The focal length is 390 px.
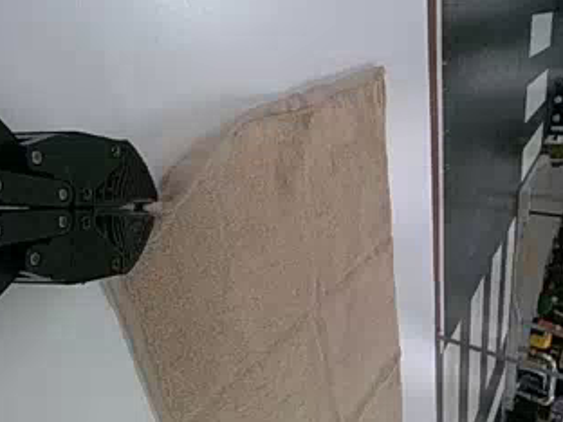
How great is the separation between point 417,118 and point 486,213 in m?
4.51

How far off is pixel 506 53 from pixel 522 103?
1.35 m

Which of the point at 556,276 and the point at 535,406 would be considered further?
the point at 556,276

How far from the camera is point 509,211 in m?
5.55

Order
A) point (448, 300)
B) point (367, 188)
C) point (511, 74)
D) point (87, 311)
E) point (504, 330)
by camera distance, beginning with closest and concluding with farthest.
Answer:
point (87, 311) → point (367, 188) → point (448, 300) → point (511, 74) → point (504, 330)

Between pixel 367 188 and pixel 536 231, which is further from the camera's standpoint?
pixel 536 231

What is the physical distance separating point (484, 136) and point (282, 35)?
14.205 feet

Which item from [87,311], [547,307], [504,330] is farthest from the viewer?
[547,307]

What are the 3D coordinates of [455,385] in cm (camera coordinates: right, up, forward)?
(196.0, -196.2, 436.4)

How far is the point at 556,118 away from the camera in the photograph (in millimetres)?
7856

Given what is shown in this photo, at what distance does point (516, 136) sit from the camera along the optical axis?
5334mm

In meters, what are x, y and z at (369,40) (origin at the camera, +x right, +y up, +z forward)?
(0.091, 0.176, 0.400)

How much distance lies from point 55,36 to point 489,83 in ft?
14.96

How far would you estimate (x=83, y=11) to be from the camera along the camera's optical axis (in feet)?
0.66

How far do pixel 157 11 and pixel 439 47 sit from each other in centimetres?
299.0

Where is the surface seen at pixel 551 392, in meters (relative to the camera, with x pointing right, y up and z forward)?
(5.171, -3.480, 7.389)

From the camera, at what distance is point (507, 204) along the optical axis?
5.35m

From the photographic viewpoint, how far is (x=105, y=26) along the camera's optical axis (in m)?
0.21

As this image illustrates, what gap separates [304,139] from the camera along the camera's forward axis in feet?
1.10

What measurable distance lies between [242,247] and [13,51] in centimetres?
18.5

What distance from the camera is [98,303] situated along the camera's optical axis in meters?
0.24

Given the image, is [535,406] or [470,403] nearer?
[470,403]

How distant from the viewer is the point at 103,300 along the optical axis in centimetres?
24.4
